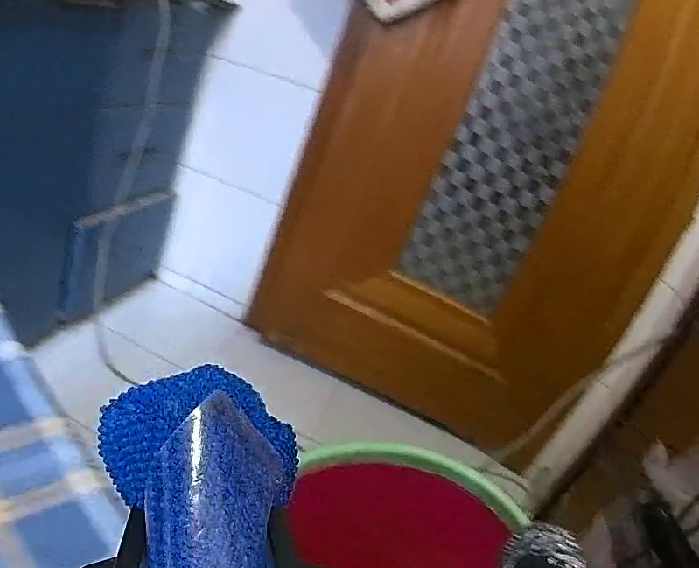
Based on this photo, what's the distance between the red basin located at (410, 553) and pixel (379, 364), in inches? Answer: Around 37.4 in
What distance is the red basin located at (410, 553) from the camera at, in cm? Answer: Around 37.9 cm
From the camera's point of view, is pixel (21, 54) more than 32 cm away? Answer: Yes
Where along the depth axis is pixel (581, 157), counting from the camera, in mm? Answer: Around 1085 mm
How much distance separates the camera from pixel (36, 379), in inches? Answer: Around 10.2 in
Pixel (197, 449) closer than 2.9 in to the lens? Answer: No
